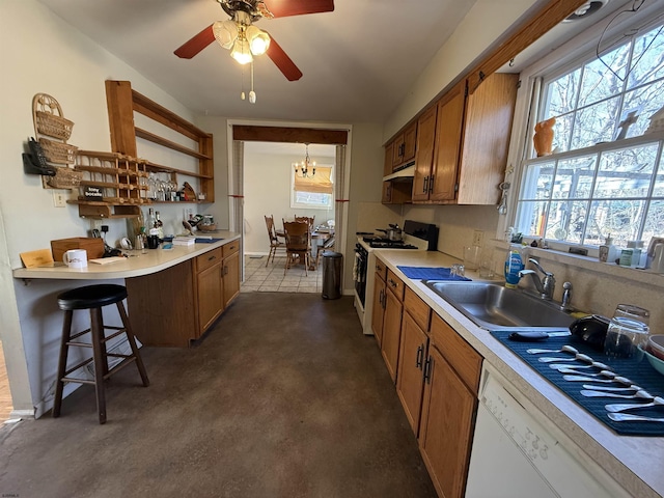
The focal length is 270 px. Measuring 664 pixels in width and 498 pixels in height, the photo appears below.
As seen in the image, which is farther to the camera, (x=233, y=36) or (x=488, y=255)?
(x=488, y=255)

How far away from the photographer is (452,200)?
69.7 inches

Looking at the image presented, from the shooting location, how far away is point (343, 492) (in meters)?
1.27

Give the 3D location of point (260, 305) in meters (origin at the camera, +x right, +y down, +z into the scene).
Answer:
(-0.93, 0.74, 3.47)

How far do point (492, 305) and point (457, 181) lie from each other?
2.61ft

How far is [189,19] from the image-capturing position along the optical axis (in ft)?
5.75

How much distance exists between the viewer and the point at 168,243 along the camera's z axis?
240 cm

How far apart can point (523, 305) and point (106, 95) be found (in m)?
3.24

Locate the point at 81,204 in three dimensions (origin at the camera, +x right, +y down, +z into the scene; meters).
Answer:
(-1.75, -0.31, 1.85)

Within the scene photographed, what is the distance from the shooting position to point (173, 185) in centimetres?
293

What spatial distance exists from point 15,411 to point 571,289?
10.1 ft

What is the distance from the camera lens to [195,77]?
255 centimetres

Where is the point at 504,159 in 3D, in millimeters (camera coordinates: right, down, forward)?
(1089, -566, 1673)

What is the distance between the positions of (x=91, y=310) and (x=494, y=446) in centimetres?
208

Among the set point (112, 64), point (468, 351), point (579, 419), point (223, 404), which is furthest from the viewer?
point (112, 64)

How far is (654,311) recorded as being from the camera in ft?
2.98

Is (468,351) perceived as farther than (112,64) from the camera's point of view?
No

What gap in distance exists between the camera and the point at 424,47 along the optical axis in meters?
1.92

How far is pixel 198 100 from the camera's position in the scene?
3.11 m

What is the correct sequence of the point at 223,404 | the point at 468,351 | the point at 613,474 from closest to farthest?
the point at 613,474
the point at 468,351
the point at 223,404

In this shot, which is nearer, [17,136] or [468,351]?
[468,351]

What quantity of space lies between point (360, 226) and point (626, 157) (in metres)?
2.92

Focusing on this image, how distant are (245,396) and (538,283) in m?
1.92
